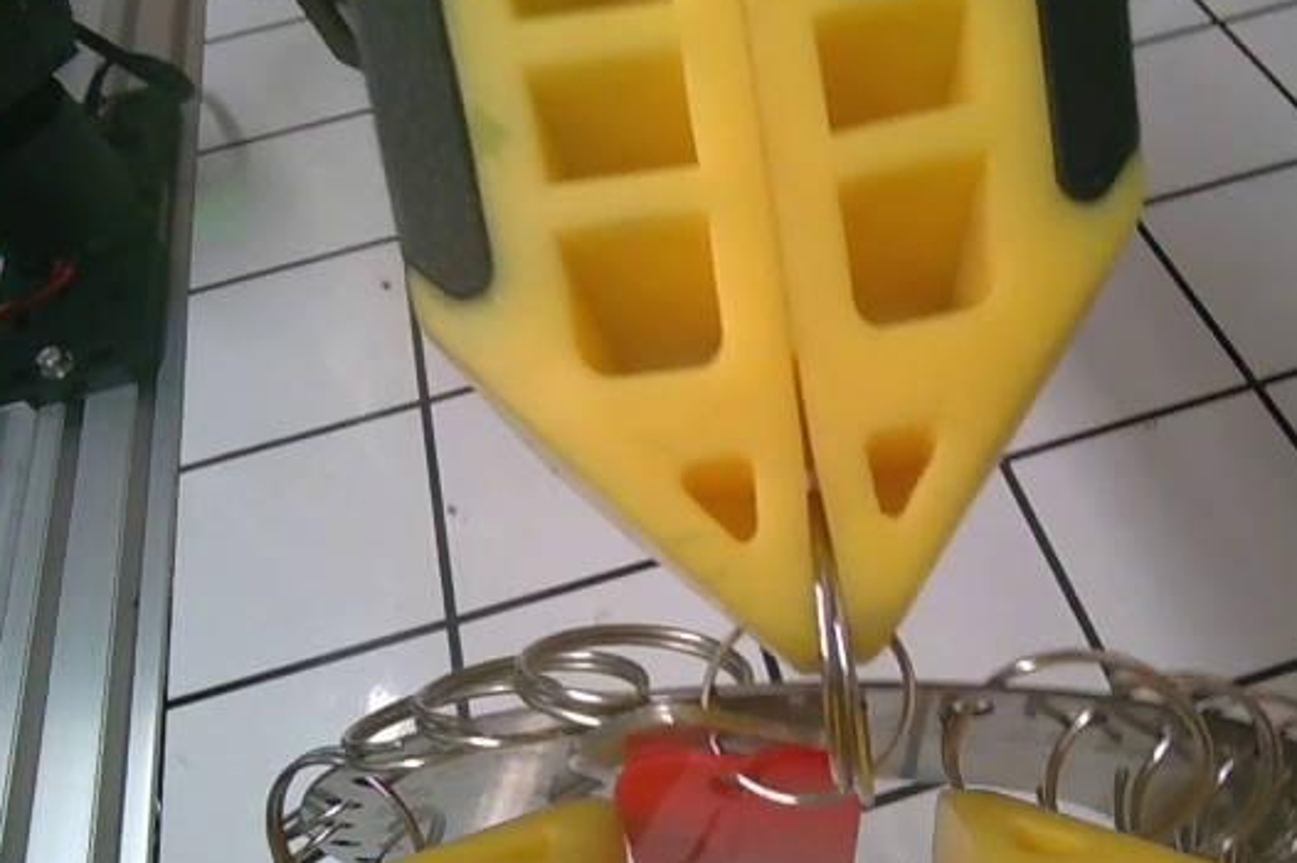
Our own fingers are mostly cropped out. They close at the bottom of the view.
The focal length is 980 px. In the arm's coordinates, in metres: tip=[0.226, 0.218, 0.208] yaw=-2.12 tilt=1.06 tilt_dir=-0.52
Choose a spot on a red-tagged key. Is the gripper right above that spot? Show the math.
Red-tagged key: at (736, 861)
Where the gripper would land: (781, 851)
Offset right in the image ~ -0.005 m
Offset up in the image ~ 0.000 m
Image right, in the arm's axes = (cos(yaw), sin(yaw)) = (cos(-2.12), sin(-2.12)) = (-0.522, -0.853)
Image up, in the arm's axes = (-sin(yaw), cos(yaw)) = (0.853, -0.522)
Move = offset right * image right + offset up * image up = -0.005 * (-0.522, -0.853) + 0.000 * (0.853, -0.522) = (0.003, 0.004) m
Target = tip + move = (0.226, 0.218) + (0.003, 0.004) = (0.229, 0.222) m
Length of the move = sqrt(0.003**2 + 0.004**2) = 0.005 m
Lined up (within 0.02 m)? 0.005 < 0.02, so yes
